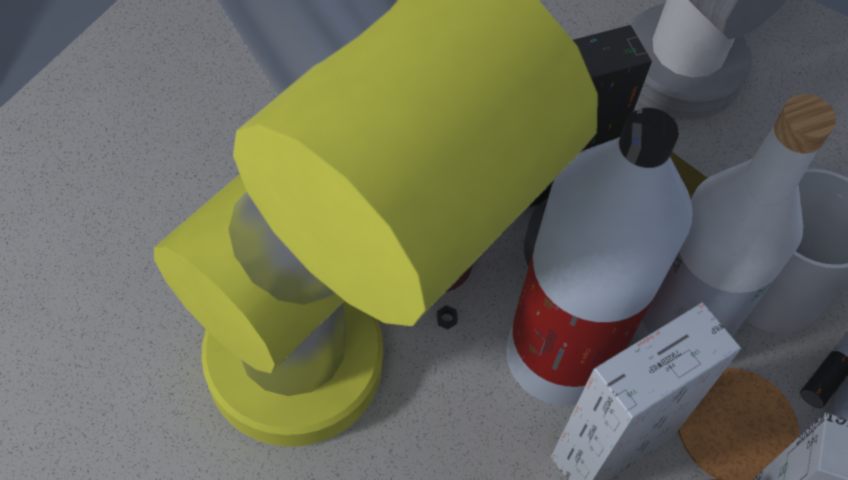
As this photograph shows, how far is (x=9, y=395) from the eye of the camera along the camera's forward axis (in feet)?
2.646

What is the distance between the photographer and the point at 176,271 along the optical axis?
64.2 centimetres

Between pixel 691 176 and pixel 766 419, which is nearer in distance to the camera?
pixel 766 419

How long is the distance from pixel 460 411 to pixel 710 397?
0.199 metres

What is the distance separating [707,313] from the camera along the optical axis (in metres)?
0.672

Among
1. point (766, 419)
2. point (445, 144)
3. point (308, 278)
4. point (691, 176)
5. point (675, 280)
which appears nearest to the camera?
point (445, 144)

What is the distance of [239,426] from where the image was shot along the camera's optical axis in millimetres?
786

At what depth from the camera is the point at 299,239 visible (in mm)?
452

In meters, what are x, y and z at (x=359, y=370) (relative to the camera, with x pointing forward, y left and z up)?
(0.793, 0.049, -0.099)

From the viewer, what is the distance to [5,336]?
830 mm

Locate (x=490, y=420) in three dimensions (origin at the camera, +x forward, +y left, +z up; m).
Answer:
(0.815, -0.052, -0.141)

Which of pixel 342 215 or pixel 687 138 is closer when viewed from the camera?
pixel 342 215

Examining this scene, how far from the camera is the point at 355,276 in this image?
0.435m

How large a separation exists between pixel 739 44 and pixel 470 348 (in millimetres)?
392

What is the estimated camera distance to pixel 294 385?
0.765m

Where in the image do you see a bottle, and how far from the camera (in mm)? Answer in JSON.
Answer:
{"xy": [599, 257], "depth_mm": 622}

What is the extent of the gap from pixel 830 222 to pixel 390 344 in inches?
14.55

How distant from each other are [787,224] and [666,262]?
0.091 meters
